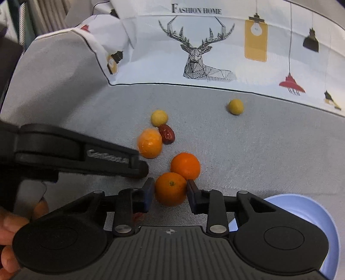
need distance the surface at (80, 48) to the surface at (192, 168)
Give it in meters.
0.316 meters.
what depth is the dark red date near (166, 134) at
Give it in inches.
9.2 inches.
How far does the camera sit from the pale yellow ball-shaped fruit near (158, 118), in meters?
0.249 meters.
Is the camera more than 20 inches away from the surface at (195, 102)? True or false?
False.
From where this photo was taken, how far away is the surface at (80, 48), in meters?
0.249 meters.
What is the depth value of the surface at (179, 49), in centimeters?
36.9 centimeters.
